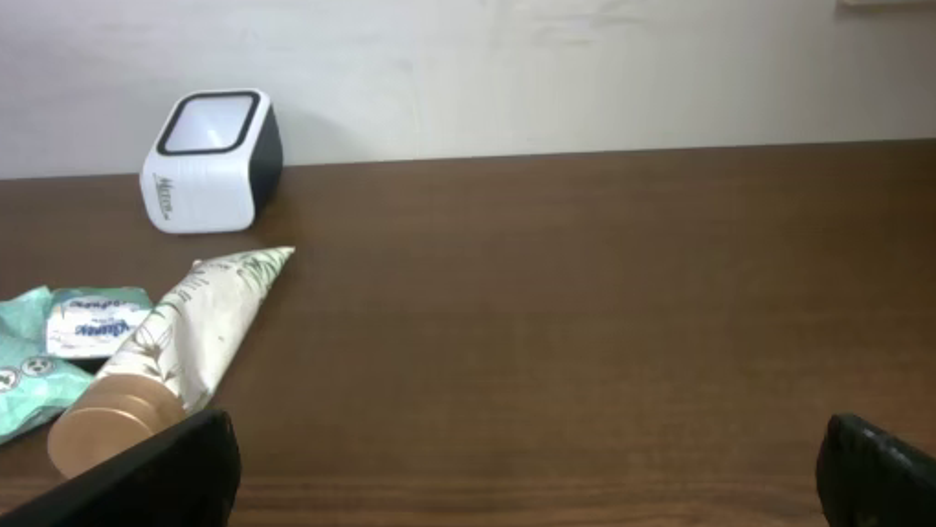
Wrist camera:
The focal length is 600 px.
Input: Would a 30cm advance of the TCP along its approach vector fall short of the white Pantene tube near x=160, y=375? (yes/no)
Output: No.
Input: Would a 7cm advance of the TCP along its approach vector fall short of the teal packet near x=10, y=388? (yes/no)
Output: Yes.
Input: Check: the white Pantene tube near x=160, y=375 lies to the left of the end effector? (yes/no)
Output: Yes.
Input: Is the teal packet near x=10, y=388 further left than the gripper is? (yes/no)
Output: Yes.
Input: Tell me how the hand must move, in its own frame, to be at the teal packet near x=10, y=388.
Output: Left by 26.1cm; down by 12.8cm; forward by 16.3cm.
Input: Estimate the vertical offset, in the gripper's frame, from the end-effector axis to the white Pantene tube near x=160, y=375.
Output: Down by 12.5cm.
